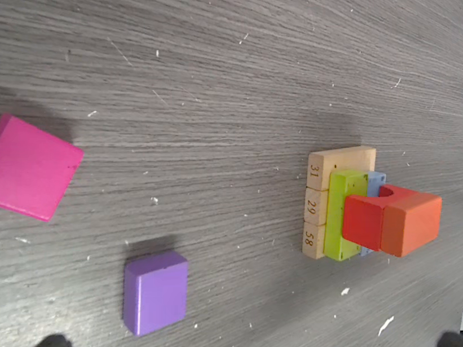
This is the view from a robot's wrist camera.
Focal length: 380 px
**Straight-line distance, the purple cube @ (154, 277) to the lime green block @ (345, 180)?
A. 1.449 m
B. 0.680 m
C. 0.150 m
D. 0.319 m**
C

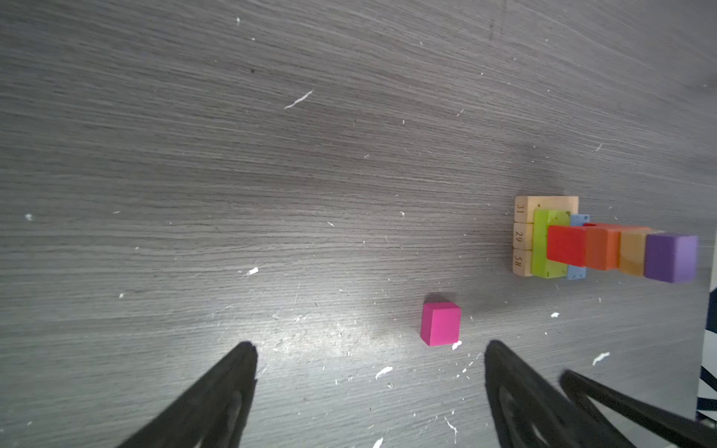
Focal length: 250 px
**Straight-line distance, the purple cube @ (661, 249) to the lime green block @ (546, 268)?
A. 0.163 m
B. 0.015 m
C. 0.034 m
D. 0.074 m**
D

